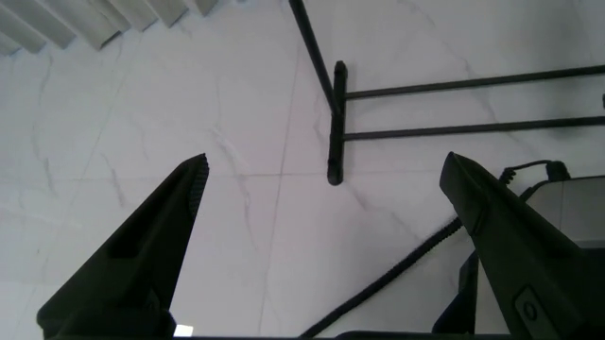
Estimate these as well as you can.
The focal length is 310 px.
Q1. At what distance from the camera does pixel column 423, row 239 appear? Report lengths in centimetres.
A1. 70.7 centimetres

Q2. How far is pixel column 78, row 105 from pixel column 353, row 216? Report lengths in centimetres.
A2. 125.5 centimetres

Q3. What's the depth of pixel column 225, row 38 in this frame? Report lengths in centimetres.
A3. 120.5 centimetres

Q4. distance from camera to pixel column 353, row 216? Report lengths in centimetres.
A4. 77.5 centimetres

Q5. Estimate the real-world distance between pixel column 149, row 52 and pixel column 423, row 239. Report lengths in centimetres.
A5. 128.9 centimetres

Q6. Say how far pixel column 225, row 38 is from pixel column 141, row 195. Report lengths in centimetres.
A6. 67.9 centimetres

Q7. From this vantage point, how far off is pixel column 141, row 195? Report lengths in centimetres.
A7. 98.7 centimetres

